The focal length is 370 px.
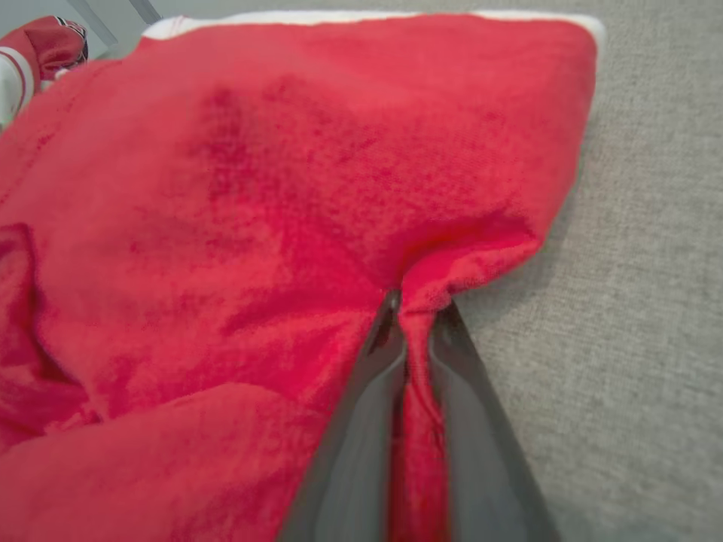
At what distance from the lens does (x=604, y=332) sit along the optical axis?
7.8 centimetres

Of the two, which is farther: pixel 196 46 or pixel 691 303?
pixel 196 46

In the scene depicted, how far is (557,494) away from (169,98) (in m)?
0.125

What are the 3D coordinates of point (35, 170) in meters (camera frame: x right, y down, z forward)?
(-0.095, -0.029, 0.115)

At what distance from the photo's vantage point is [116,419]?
0.084 meters

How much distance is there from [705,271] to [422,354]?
68 mm

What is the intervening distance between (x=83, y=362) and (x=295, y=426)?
2.26 inches

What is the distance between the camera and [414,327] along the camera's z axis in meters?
0.083

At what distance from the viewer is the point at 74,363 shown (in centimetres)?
9.7

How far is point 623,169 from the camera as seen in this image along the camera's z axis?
3.78 inches

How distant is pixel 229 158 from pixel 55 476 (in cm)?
7.7

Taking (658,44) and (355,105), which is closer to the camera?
(355,105)

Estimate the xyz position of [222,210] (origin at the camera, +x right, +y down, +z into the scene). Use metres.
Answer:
(-0.034, -0.015, 0.096)

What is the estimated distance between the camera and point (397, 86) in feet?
0.285

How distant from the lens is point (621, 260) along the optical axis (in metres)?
0.084

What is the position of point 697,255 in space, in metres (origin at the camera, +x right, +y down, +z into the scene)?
(0.079, -0.004, 0.078)

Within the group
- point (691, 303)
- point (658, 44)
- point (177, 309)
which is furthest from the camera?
point (658, 44)

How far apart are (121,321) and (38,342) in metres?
0.030

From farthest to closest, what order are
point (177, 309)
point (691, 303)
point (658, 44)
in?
point (658, 44)
point (177, 309)
point (691, 303)

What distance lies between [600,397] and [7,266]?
0.154 metres

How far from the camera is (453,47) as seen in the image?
3.54 inches

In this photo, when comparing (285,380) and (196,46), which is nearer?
(285,380)

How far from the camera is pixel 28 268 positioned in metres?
0.107
